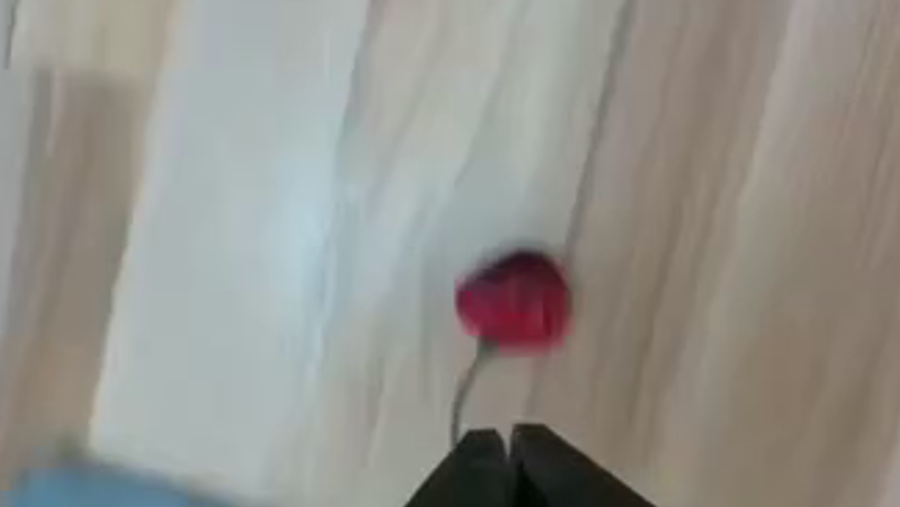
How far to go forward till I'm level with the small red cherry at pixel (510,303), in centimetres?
8.6 centimetres
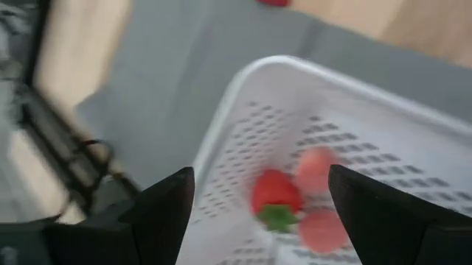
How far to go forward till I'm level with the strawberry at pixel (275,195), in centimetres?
5.1 centimetres
